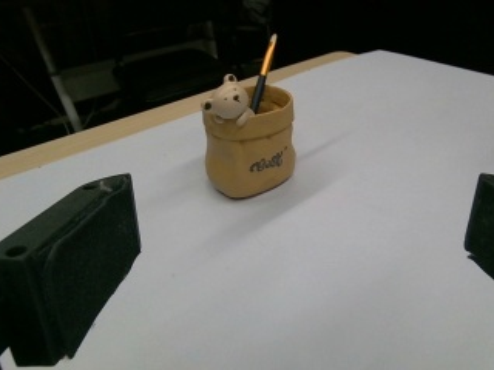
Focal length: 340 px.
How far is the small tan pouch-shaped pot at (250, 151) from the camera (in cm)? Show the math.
True size: about 7.2 cm
Edges: (207, 144), (290, 139)
Size in the image = sqrt((290 - 207)^2 + (144 - 139)^2) = 83 px
Depth = focal length * true size / size in the image = 340 * 7.2 / 83 = 29.5 cm
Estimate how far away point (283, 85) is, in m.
0.517
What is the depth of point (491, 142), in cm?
36.8
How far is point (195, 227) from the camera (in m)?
0.276
